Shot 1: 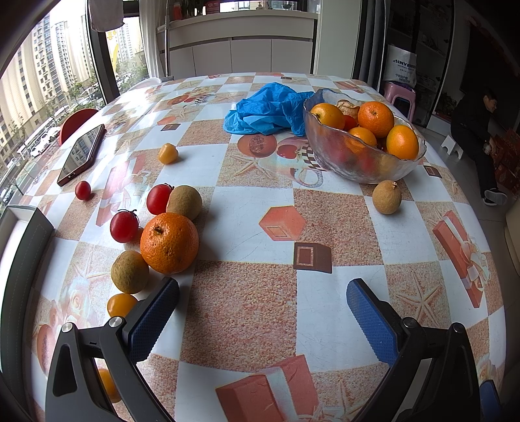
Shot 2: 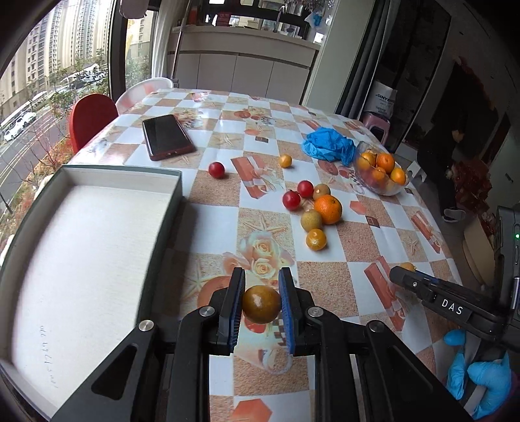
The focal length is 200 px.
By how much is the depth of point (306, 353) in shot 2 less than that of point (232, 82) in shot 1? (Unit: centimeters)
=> 29.4 cm.
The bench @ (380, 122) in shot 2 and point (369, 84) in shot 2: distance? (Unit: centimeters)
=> About 36.9 cm.
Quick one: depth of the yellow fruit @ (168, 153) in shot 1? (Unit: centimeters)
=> About 17.6 cm.
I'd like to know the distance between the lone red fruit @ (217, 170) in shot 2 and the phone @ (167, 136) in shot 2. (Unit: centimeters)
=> About 13.9 cm.
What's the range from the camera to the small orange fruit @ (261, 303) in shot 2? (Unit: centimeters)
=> About 10.3 cm.
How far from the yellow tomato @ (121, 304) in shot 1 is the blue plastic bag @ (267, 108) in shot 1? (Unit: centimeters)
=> About 22.5 cm.
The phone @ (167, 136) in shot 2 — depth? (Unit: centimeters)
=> About 30.1 cm.
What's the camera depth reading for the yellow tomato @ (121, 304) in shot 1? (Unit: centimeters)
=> About 8.7 cm.
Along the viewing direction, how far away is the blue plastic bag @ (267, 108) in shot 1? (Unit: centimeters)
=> About 20.0 cm.
